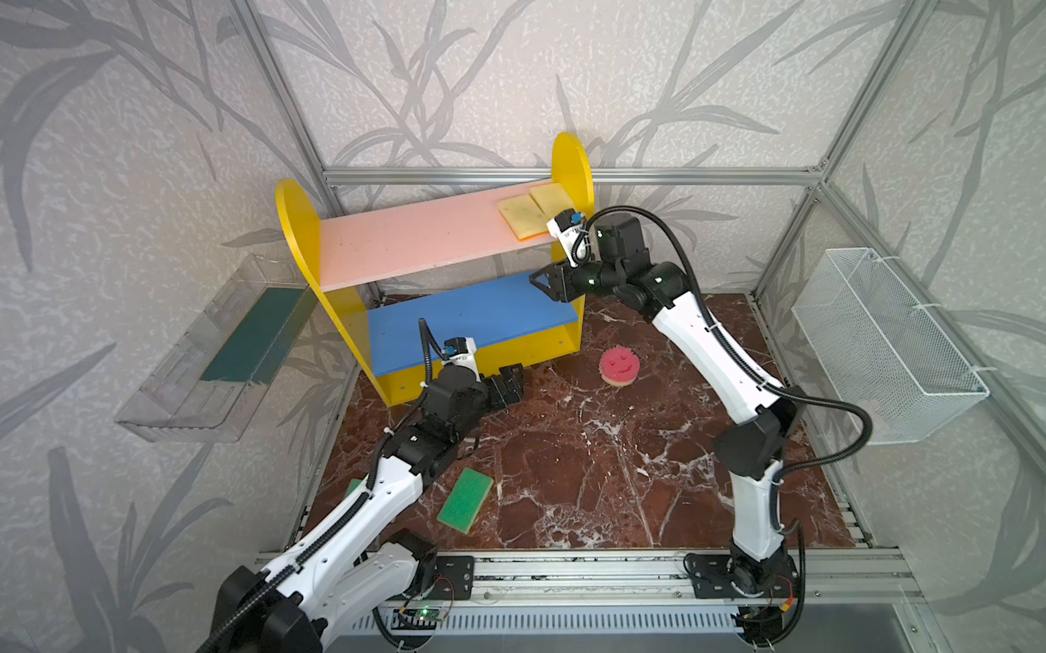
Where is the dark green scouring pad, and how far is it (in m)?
(269, 335), 0.652 m
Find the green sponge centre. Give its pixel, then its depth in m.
(459, 510), 0.819 m
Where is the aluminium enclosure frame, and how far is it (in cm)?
(391, 176), 95.4 cm
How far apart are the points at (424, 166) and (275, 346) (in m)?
0.546
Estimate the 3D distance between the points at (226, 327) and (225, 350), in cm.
4.4
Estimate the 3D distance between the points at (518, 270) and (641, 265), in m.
0.658
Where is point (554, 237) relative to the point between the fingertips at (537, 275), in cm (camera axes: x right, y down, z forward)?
3.2, -5.4, -7.9
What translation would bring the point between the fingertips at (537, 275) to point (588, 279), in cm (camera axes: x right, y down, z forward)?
8.7, 2.0, -10.0
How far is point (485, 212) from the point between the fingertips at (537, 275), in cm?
17.9
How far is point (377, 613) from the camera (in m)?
0.710
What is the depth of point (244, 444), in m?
0.752
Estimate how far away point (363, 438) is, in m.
0.937
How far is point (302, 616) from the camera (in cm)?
38.5
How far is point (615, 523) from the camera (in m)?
0.817
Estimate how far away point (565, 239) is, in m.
0.675
